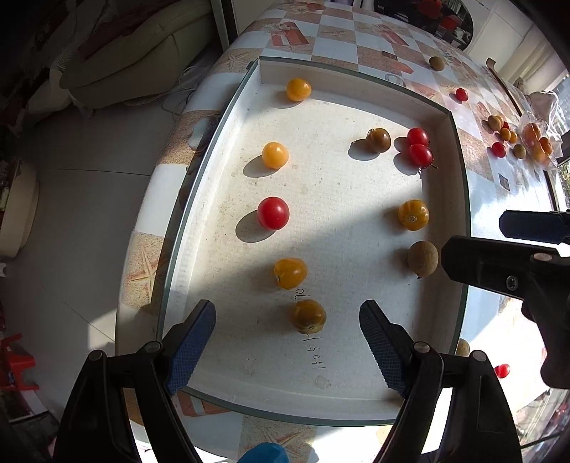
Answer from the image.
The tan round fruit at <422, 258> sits 135 mm from the camera.
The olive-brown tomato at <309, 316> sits 132 mm from the camera.
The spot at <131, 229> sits 761 mm from the camera.
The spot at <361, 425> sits 106 mm from the camera.
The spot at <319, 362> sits 143 mm from the camera.
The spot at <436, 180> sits 171 mm from the camera.
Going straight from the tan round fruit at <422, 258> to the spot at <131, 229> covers 983 mm.
